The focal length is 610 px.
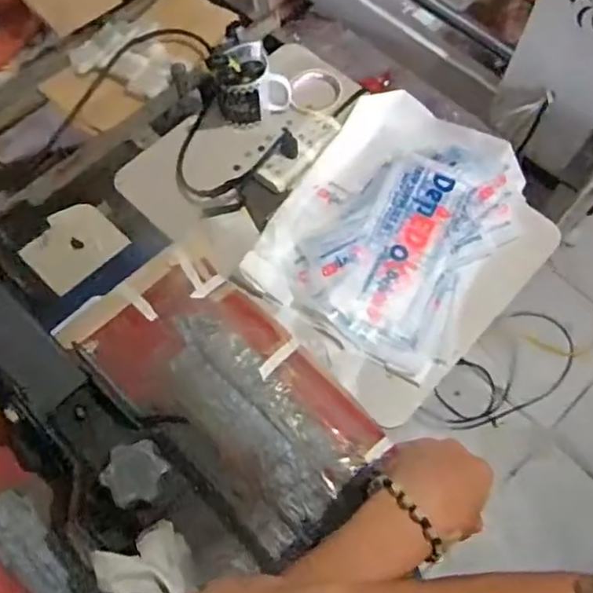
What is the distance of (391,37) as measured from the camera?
1.129 m

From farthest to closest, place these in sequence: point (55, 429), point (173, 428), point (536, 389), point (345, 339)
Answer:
point (536, 389), point (345, 339), point (173, 428), point (55, 429)

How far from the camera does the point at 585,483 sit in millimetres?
1538

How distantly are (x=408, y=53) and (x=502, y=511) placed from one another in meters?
1.194

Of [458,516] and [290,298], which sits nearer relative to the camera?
[458,516]

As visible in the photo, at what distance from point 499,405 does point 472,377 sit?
0.334 ft

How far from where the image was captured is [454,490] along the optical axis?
451 millimetres

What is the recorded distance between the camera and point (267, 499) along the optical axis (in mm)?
574

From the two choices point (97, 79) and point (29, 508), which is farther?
point (97, 79)

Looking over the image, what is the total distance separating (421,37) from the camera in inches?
42.97

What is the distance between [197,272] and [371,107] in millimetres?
439

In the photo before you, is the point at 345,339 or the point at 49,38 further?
the point at 49,38

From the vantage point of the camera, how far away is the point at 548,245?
903 millimetres

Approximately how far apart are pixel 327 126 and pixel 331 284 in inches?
10.02

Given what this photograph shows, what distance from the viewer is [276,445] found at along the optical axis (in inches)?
23.60

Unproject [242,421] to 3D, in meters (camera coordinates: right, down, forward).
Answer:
(-0.053, 0.123, 0.603)

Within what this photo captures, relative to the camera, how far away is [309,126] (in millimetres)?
916

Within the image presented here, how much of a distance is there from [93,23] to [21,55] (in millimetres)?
125

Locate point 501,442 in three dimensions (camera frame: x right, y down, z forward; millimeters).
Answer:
(537, 383, 1604)

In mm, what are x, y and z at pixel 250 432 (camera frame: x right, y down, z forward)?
(-45, 133, 600)

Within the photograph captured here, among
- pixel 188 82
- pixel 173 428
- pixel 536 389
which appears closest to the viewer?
pixel 173 428

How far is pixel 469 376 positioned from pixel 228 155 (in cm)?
94.0

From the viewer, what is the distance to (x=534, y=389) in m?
1.579
